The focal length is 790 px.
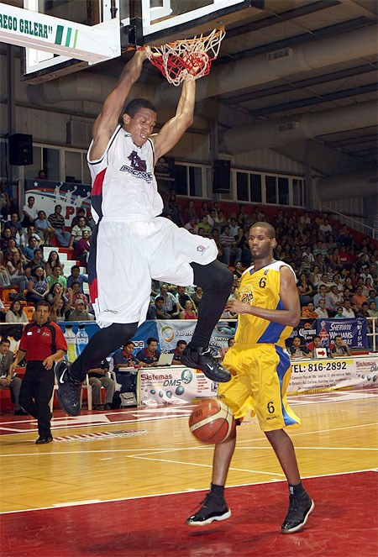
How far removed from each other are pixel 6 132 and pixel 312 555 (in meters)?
20.4

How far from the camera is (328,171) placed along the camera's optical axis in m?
33.2

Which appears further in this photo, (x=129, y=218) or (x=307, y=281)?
(x=307, y=281)

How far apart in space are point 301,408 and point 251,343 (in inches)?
366

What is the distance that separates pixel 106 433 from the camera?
12039 millimetres

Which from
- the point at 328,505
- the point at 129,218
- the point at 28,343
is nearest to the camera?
the point at 129,218

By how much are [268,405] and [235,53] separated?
19966 millimetres

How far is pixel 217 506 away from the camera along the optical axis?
5832mm

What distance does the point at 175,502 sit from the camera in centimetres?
665

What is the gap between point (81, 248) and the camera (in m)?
20.2

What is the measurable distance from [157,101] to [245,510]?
19002 mm

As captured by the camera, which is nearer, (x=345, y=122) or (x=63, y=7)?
(x=63, y=7)

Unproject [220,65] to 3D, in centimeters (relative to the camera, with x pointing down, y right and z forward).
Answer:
(-651, 96, 2403)

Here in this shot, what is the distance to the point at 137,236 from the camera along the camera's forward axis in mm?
5102

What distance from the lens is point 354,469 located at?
27.0 feet

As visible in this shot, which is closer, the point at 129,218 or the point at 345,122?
the point at 129,218

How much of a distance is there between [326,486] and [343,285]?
18.3 m

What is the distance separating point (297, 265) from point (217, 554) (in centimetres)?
2111

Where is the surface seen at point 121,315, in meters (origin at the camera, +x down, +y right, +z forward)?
(0.23, -0.43, 4.96)

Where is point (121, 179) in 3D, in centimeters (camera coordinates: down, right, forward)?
(-65, -44, 515)

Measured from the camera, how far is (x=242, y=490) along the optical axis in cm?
718

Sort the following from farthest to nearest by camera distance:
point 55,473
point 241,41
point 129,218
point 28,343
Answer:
point 241,41, point 28,343, point 55,473, point 129,218

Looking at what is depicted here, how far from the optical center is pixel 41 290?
16.9 metres
